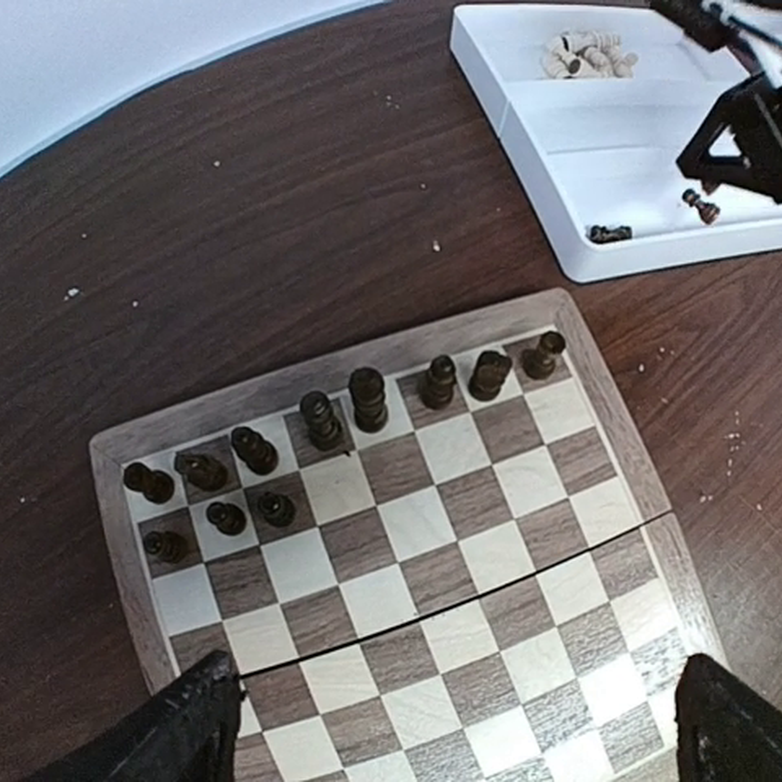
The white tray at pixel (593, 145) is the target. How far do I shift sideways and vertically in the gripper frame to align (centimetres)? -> 10.4 centimetres to the right, 11.3 centimetres up
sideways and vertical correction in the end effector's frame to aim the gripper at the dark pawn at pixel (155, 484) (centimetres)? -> 14.7 centimetres to the left, 4.5 centimetres down
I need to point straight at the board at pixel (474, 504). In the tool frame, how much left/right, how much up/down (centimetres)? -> 0.7 centimetres to the right, 6.8 centimetres down
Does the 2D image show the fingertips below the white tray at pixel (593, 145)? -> Yes
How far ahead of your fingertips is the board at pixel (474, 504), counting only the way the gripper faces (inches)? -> 6.4 inches
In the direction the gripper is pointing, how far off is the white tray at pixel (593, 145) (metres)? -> 0.375 metres
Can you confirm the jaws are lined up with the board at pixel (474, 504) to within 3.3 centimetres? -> No
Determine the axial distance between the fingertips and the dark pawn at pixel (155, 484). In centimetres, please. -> 13.5 centimetres
